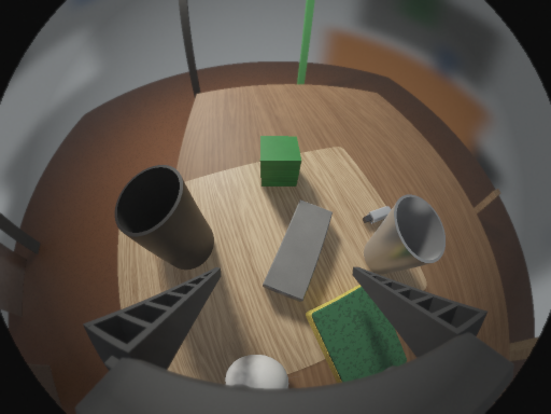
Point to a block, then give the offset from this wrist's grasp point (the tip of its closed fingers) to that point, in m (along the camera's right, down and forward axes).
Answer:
(298, 251), offset (0.014, -0.006, 0.049)

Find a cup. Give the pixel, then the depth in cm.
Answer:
(414,232), 17.4 cm

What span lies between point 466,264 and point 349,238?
271mm

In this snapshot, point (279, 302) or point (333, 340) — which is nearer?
point (333, 340)

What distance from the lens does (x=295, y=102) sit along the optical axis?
0.406 m

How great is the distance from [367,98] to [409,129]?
17.8 cm

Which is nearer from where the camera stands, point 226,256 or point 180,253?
point 180,253

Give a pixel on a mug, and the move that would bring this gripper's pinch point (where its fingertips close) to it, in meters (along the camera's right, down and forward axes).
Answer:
(179, 226), offset (-0.086, -0.038, -0.009)

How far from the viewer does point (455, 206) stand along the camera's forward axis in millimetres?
263

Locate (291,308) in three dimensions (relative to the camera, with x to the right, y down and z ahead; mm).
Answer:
(17, 109, 175)

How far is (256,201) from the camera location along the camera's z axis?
246 mm

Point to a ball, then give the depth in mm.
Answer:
(257,372), 102 mm

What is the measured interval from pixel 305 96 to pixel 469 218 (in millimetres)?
525

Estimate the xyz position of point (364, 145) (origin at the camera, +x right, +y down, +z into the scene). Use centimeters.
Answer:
(18.2, -12.7, 33.0)

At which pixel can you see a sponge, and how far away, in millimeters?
[355,336], 129 millimeters

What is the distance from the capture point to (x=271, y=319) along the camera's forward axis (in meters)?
0.168

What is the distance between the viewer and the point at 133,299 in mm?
161

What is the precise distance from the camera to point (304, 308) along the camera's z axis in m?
0.175

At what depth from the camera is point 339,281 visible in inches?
7.55

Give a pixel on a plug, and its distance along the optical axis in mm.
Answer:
(377,215), 227 mm

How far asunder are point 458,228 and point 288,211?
0.355m

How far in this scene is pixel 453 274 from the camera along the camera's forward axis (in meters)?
0.187

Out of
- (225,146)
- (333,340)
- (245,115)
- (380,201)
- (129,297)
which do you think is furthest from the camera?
(245,115)
